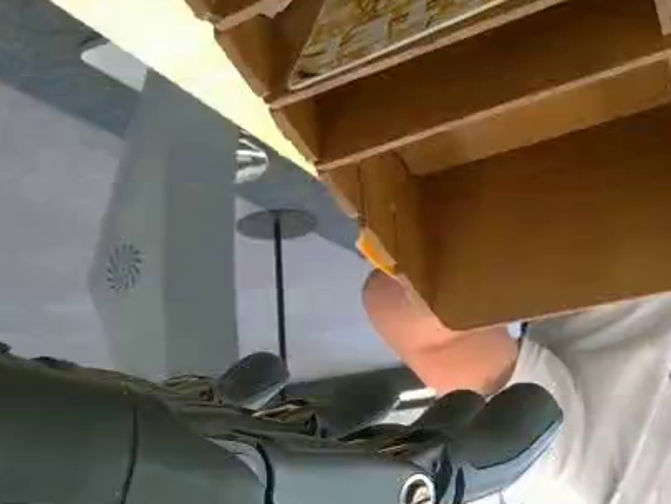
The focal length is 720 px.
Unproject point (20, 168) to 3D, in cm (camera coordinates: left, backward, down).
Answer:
(86.6, -197.5, -23.1)

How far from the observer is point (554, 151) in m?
0.249

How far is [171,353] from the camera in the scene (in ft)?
4.005

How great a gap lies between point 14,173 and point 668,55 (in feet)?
6.837

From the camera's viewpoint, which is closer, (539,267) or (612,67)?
(612,67)

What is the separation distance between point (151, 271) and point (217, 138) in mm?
322

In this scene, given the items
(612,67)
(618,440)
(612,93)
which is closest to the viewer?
(612,67)

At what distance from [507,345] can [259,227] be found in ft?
6.231

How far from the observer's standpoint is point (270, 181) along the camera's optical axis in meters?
2.201

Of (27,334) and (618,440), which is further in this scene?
(27,334)

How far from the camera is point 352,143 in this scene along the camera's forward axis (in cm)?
20.3

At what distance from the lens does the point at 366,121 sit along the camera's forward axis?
203 mm

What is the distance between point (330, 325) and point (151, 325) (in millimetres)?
2842

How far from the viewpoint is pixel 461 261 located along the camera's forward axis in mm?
255

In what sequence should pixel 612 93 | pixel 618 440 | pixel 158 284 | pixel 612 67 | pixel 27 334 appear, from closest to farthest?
pixel 612 67 → pixel 612 93 → pixel 618 440 → pixel 158 284 → pixel 27 334

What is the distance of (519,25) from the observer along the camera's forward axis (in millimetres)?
186

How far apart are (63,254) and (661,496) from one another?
2.337 meters

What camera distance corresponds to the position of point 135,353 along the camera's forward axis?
1.244 meters

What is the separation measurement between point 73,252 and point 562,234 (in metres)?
2.612

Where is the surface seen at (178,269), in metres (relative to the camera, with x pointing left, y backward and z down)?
(0.279, -1.278, 0.030)

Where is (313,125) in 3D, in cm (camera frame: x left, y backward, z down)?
(0.6, -20.9, -3.7)

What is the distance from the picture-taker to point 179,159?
52.35 inches

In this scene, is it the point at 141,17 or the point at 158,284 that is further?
the point at 158,284
